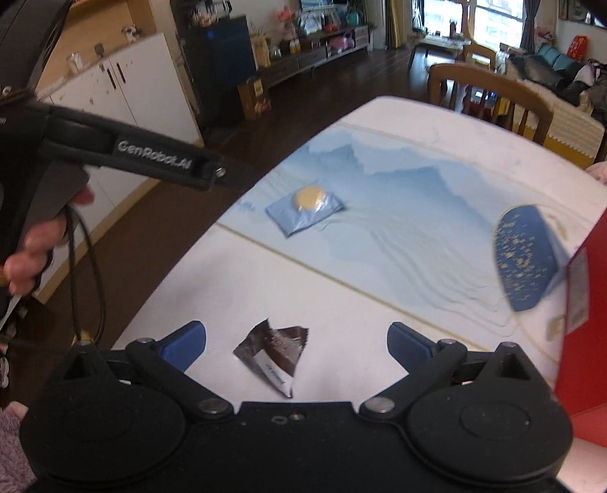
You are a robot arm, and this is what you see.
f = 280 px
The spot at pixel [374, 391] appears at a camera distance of 20.8 cm.
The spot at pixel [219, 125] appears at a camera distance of 201.1 cm.
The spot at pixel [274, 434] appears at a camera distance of 4.9 cm.
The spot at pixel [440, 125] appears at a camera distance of 43.7 cm.
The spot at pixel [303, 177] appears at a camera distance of 37.8 cm.
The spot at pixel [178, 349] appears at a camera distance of 9.6 cm.
